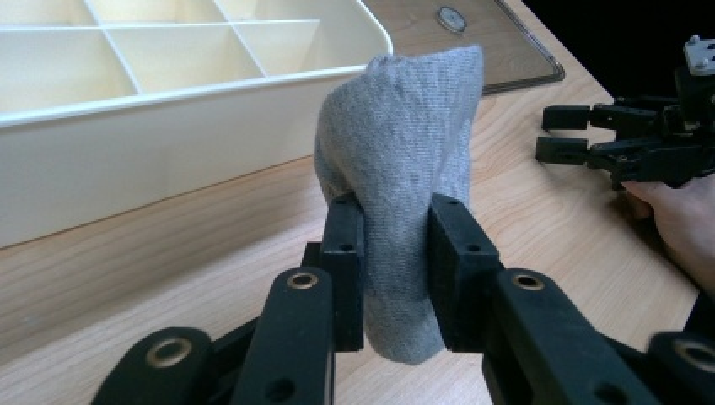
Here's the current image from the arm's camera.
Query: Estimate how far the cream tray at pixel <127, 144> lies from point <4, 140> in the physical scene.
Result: approximately 32 mm
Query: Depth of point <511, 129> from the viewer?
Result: approximately 345 mm
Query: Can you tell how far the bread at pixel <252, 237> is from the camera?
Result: I don't see any bread in this image.
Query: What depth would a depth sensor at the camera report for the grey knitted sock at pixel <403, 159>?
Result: approximately 85 mm
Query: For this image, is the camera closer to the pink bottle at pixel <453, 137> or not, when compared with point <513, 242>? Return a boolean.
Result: I can't answer that: there isn't a pink bottle in the photo.
